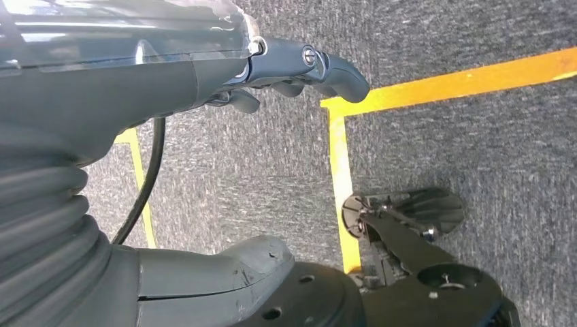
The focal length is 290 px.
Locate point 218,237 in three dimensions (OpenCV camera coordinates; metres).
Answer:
(-0.114, 0.112, 0.463)

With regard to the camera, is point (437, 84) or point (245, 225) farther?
point (245, 225)

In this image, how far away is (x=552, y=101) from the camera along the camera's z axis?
241mm

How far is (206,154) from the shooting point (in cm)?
44.0

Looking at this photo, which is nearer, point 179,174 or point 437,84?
point 437,84

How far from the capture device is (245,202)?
0.42 m

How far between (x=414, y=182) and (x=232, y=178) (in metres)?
0.24

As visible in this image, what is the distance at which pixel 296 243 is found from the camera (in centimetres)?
39.3

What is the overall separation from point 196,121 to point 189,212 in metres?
0.15

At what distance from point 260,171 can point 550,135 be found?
304mm

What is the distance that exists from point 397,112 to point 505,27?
0.364 feet

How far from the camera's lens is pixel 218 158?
430 millimetres

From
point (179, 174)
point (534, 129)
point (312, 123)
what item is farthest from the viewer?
point (179, 174)

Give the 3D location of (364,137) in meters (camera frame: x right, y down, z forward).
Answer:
(0.081, -0.032, 0.322)

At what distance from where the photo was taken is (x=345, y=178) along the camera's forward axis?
1.123 feet

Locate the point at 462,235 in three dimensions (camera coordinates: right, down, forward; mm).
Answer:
(174, 70, 294)

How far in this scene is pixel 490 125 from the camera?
0.27m

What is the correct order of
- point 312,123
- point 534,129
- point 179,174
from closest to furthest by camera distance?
point 534,129 < point 312,123 < point 179,174

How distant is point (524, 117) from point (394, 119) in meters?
0.11

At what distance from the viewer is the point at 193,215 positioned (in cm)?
48.0

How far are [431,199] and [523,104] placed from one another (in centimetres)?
11.3

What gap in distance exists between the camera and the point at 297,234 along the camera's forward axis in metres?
0.39
